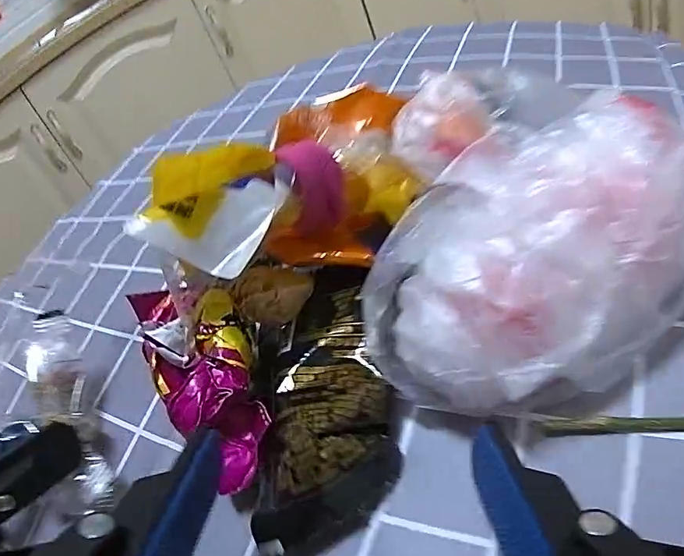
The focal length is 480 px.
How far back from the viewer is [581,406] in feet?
0.41

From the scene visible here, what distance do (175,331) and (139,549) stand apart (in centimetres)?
8.2

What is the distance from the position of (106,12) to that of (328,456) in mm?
1107

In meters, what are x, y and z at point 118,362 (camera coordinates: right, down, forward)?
(-0.103, 0.038, 0.201)

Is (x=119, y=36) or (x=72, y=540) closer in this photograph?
(x=72, y=540)

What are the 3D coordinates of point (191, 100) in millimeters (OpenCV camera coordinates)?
(-367, -436, 1084)

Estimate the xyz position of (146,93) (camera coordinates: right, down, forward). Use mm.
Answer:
(-459, -438, 1010)

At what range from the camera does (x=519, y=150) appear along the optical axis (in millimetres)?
126

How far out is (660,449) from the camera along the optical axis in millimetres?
107

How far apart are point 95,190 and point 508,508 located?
1.182 feet

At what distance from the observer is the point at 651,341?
0.389 feet

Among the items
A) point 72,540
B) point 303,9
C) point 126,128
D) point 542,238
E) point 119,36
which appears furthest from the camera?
point 303,9

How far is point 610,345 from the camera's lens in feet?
0.36

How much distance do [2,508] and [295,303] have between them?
117 mm

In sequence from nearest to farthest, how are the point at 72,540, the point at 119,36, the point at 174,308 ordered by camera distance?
1. the point at 72,540
2. the point at 174,308
3. the point at 119,36

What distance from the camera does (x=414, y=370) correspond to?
126 mm

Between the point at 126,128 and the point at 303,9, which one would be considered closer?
the point at 126,128

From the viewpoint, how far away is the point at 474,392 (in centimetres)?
11.8

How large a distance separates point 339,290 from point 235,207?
0.144ft

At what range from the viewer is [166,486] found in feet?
0.28

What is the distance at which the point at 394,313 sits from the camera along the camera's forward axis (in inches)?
5.17

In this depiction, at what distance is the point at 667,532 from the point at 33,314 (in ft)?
1.07

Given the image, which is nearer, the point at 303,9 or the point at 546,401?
the point at 546,401
